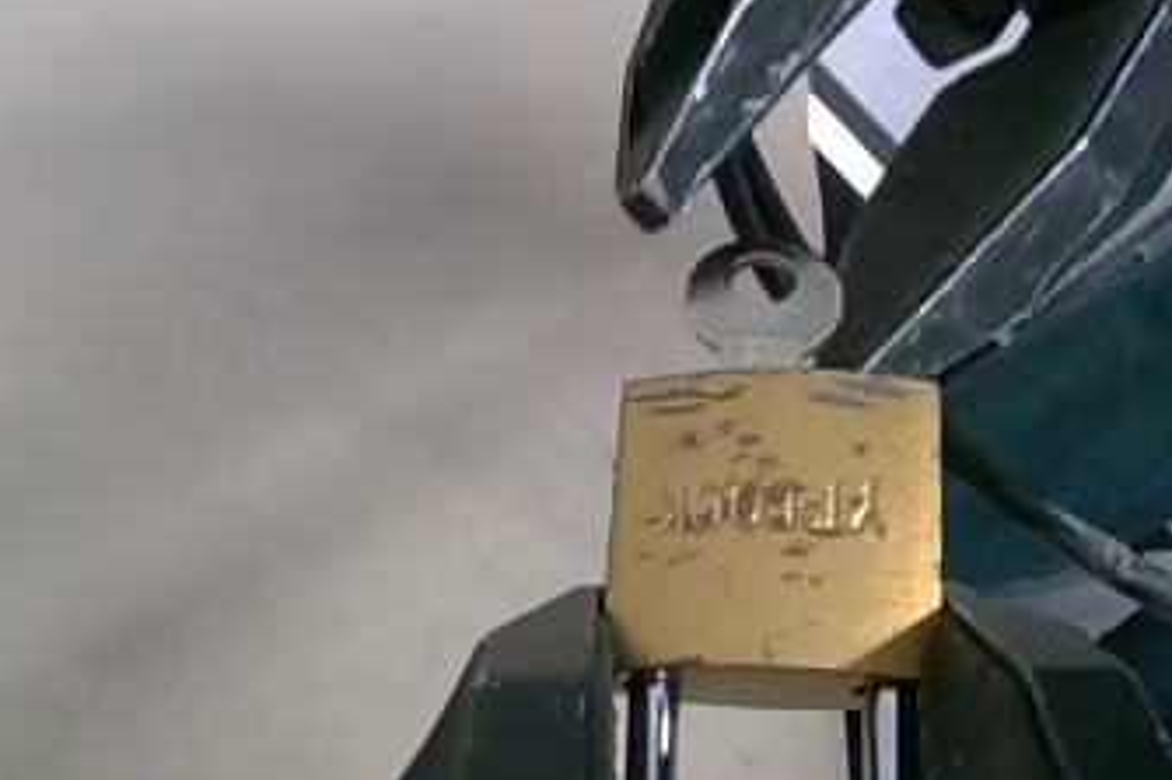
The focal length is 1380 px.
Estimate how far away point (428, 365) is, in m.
0.24
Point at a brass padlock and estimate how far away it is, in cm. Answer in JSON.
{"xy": [774, 515], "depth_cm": 9.7}
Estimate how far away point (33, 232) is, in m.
0.20
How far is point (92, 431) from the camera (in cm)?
18.9
